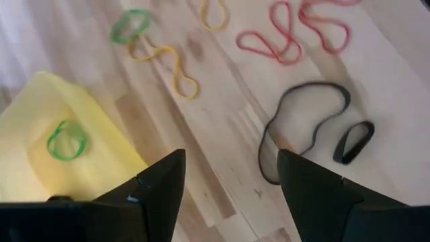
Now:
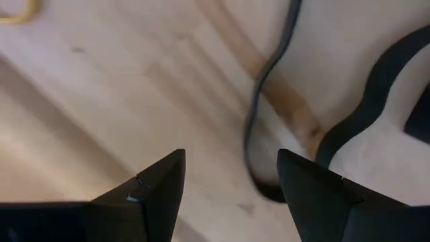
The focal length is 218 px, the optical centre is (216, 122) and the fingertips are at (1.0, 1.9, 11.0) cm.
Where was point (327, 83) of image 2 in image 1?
[295, 132]
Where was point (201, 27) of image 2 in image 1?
[247, 105]
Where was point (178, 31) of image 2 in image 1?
[239, 106]
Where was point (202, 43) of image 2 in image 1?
[247, 111]
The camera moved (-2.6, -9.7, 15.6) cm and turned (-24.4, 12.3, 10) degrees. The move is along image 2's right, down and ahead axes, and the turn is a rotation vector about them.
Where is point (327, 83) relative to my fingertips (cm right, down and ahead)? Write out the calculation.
Match in image 1: (295, 132)
Lens distortion: small
Corrected for the turn = (295, 132) rotated by (24.4, -12.3, -10) degrees = (241, 26)
Shift in x = 241 − 327 = -86 px
Pixels from centre = 241 − 216 = 25 px
Depth = (focal length × move right − pixels from centre × move ahead) ÷ shift = (218 × (-2.6) − 25 × 15.6) ÷ (-86) = (-566.8 − 390) ÷ (-86) = -956.8 ÷ (-86) = 11.1 cm
Right of the camera = (x − centre x) × depth ÷ focal length = (327 − 216) × 11.1 ÷ 218 = 5.7 cm
Down from the camera = (y − centre y) × depth ÷ focal length = (83 − 122) × 11.1 ÷ 218 = -2.0 cm
From the fingertips = (right, down, depth) − fingertips = (5.7, -2.0, 11.1) − (1.0, 1.9, 11.0) = (4.7, -3.9, 0.1) cm
Would the fingertips close on that exact spot? no
